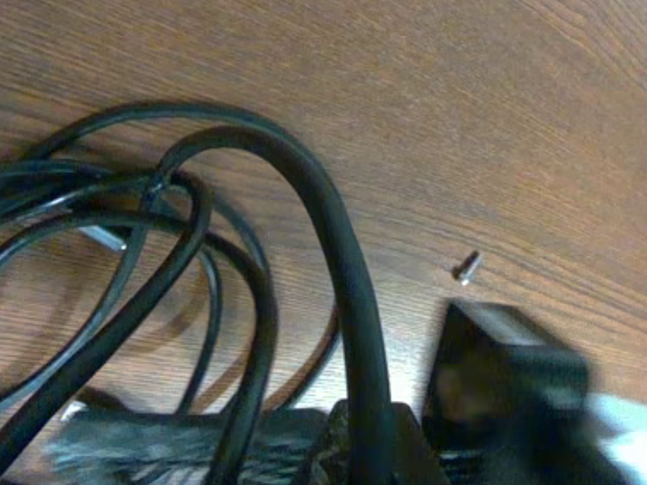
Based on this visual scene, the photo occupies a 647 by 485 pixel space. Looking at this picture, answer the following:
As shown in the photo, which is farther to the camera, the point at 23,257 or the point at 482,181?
the point at 482,181

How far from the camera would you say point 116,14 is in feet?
0.73

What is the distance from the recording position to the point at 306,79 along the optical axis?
0.857 feet

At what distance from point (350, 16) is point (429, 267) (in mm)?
142

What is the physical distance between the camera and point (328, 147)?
27.4 centimetres

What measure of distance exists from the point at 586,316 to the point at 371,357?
0.36 metres

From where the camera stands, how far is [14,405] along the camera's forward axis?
239 millimetres

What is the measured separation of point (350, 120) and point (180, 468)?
0.18m

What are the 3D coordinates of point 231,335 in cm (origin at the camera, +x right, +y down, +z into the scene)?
(-4.3, 4.5, 27.4)

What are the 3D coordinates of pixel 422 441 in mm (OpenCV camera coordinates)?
(14, 28, 77)

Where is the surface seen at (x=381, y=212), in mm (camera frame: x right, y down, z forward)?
(32, -16, 295)

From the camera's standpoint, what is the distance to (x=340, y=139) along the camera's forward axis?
275 millimetres

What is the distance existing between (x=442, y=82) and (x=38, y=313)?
0.724 feet

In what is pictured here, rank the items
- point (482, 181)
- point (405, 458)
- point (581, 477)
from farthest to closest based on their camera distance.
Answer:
point (482, 181), point (581, 477), point (405, 458)

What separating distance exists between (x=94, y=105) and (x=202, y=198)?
0.06 meters

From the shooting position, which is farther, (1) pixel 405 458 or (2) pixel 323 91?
(2) pixel 323 91

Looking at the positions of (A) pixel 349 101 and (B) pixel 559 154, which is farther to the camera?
(B) pixel 559 154

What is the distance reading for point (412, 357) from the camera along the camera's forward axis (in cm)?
32.6

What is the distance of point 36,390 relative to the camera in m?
0.23

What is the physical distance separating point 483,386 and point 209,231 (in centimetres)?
15.4

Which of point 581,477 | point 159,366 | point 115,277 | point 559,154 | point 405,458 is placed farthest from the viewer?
point 559,154

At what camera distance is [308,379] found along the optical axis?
298mm

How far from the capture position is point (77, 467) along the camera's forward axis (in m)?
0.16
